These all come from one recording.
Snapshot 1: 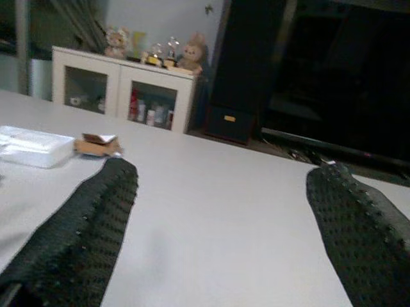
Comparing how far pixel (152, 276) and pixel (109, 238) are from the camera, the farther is pixel (152, 276).
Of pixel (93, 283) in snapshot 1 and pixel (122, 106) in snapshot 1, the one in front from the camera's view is pixel (93, 283) in snapshot 1.
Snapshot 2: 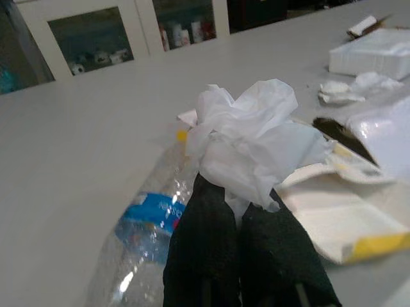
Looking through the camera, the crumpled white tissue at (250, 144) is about 7.4 centimetres away.
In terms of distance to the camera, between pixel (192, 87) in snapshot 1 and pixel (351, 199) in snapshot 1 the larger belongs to pixel (192, 87) in snapshot 1.
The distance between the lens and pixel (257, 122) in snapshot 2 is 8.0 centimetres.
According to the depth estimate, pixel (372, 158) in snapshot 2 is 21.7 centimetres from the camera.
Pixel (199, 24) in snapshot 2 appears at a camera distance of 109.3 centimetres.
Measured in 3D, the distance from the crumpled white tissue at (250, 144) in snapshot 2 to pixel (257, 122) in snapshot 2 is 0.9 centimetres.
